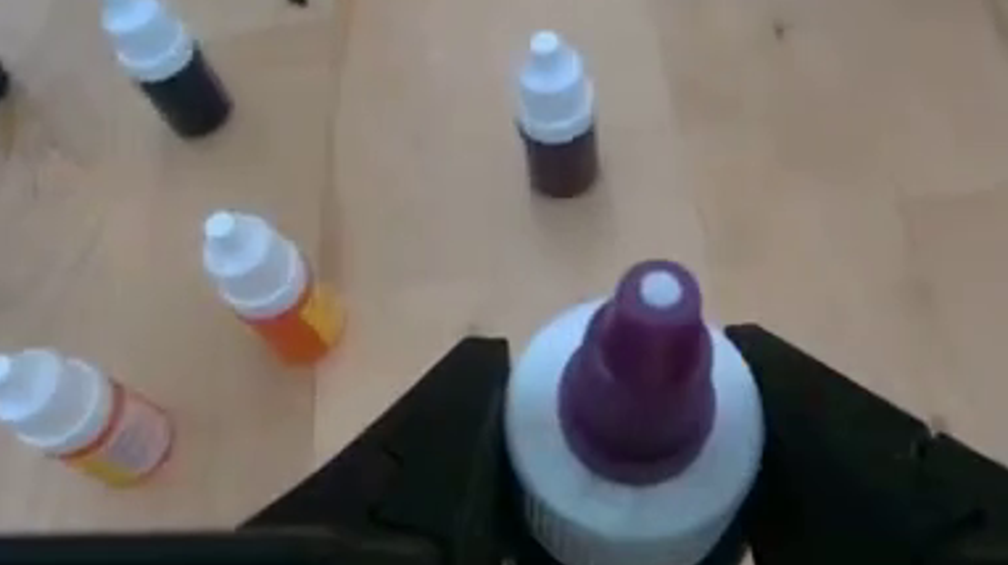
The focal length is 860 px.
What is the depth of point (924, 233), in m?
0.200
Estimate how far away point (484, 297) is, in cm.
20.5
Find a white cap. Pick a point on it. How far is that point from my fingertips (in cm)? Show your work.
Where the fingertips would meet: pixel (614, 357), depth ≈ 10.9 cm
White cap: pixel (558, 91), depth ≈ 18.6 cm
Forward = object depth - fingertip depth = 18.6 - 10.9 = 7.7 cm
Right of the fingertips ≈ -0.5 cm
Down from the fingertips ≈ -4.5 cm
Distance = √(forward² + right² + down²) = √(7.7² + (-0.5)² + (-4.5)²) = 8.9 cm
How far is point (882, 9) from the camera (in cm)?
23.6
